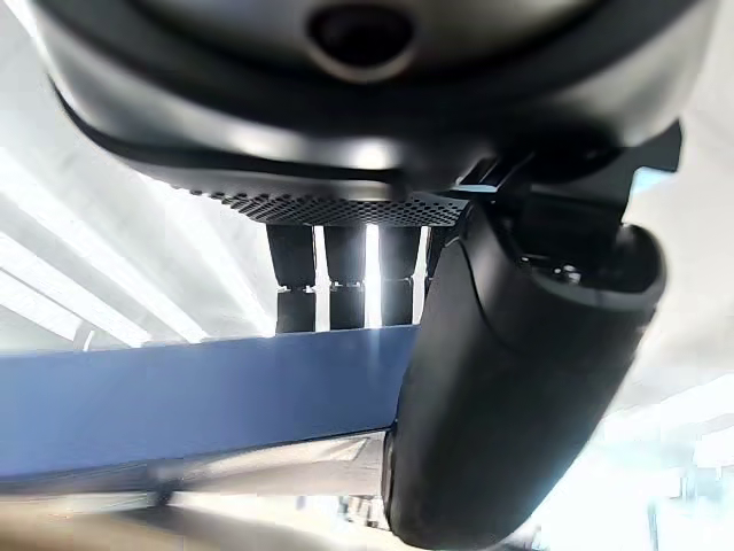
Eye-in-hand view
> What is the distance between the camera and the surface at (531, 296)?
Around 60 mm.
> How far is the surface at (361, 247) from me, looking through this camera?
Around 133 mm.
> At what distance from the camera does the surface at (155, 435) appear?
Around 114 mm.
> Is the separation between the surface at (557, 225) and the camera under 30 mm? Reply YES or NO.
NO.
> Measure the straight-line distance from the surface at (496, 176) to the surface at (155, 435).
Around 128 mm.
